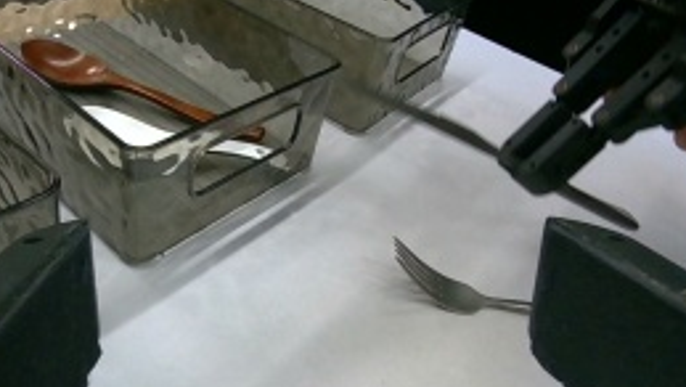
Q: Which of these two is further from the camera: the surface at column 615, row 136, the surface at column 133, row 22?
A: surface at column 133, row 22
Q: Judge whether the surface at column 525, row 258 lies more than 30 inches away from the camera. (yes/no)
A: no
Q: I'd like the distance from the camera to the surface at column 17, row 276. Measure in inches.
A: 2.8
